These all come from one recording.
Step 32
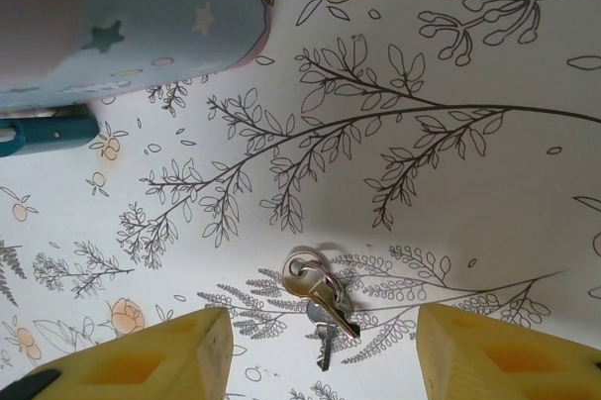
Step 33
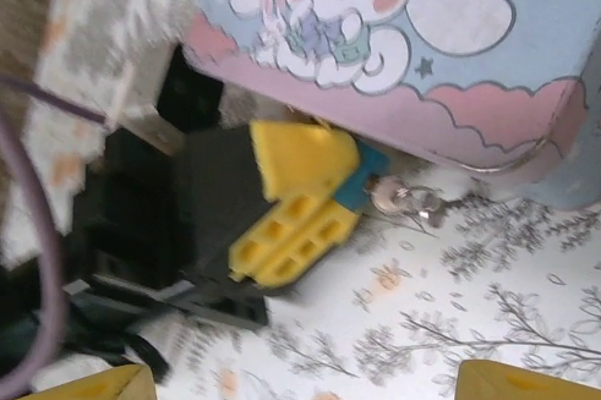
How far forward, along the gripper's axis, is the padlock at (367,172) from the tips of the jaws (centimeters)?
9.5

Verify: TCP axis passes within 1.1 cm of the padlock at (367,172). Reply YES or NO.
NO

